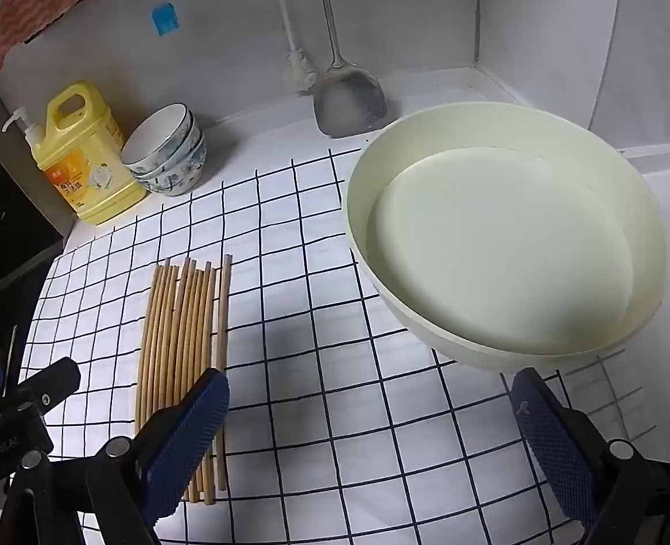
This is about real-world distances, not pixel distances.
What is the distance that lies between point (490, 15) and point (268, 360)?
52.9 centimetres

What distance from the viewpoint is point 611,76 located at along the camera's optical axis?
0.228 meters

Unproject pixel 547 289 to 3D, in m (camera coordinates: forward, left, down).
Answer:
(0.253, -0.174, 0.013)

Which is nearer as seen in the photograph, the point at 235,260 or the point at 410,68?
the point at 235,260

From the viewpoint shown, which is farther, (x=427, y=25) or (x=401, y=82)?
(x=401, y=82)

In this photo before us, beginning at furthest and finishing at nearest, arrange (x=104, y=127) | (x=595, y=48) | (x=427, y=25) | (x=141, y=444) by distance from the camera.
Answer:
(x=427, y=25), (x=104, y=127), (x=595, y=48), (x=141, y=444)

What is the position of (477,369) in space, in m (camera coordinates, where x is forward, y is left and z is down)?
(0.253, -0.111, 0.076)

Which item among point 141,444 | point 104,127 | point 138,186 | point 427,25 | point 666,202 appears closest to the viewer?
point 141,444

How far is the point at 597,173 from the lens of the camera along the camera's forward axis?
0.285 m

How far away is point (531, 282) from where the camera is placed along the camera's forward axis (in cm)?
26.0

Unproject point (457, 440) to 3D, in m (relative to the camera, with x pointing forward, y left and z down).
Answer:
(0.226, -0.088, 0.122)

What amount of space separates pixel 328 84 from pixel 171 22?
0.217 metres

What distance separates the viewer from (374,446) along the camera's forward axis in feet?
0.781

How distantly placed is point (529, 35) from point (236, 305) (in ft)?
1.524

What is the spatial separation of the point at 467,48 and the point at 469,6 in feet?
0.244

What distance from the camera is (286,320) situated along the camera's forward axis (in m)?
0.317

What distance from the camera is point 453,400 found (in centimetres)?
24.4

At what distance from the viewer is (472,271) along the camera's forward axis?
0.918 ft

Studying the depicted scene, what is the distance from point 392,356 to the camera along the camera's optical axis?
0.912 ft

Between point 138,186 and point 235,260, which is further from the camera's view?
point 138,186

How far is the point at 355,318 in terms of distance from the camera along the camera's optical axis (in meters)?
0.304

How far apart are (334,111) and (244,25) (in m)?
0.181

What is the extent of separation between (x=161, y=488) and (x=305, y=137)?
48.1 centimetres
